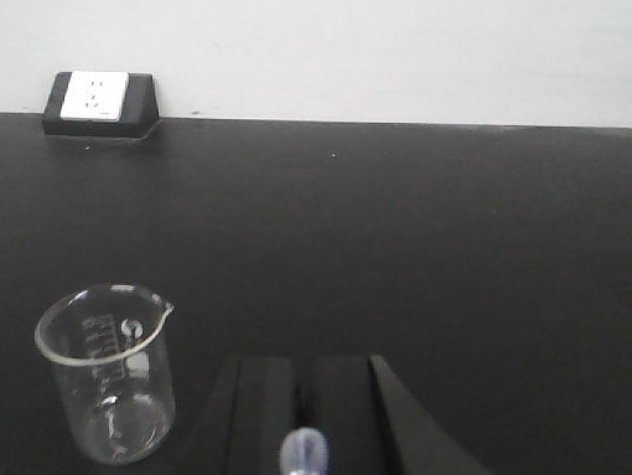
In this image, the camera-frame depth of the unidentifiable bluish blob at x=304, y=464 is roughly 8.8 centimetres.
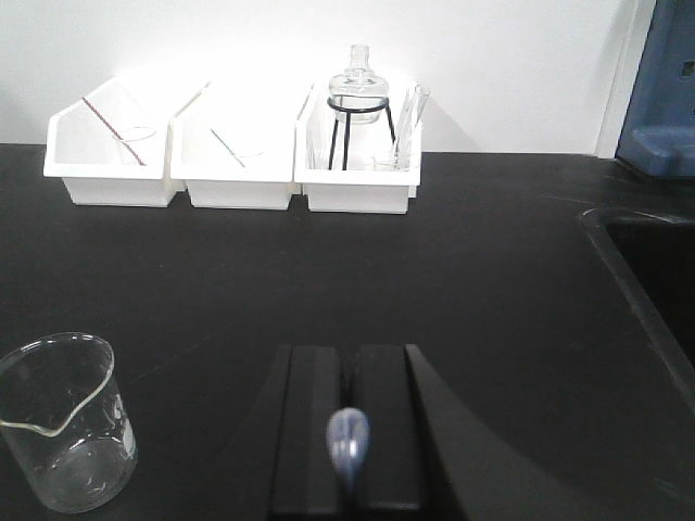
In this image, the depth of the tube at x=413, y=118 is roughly 67.0 centimetres.
